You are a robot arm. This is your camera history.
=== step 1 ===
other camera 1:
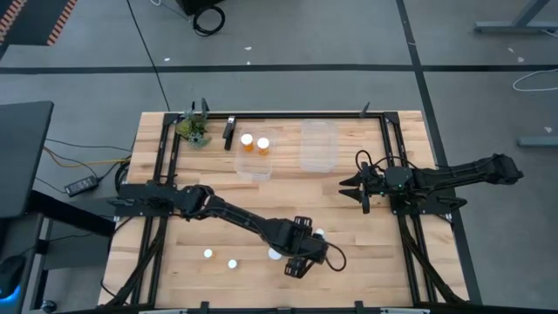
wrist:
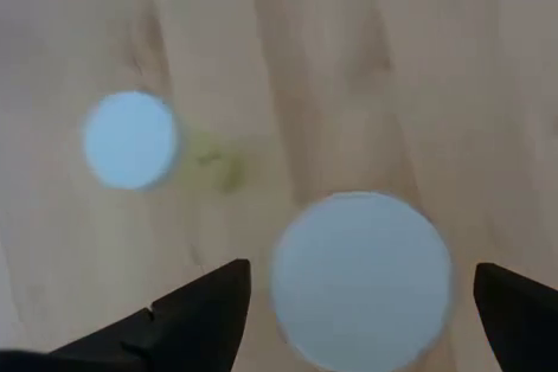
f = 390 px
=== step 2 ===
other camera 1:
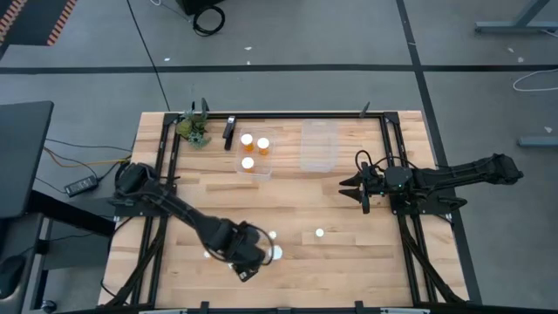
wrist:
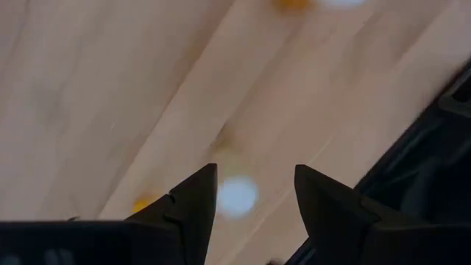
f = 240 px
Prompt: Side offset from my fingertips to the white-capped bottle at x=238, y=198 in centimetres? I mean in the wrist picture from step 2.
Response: left 1.0

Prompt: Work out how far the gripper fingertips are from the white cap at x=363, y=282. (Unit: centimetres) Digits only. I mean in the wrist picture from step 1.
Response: 1.1

